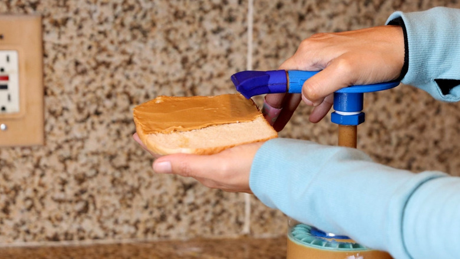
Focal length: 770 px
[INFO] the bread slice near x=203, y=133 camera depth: 24.3 in
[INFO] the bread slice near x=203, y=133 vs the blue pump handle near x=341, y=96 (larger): The bread slice
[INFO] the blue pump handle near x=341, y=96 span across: 1.1 in
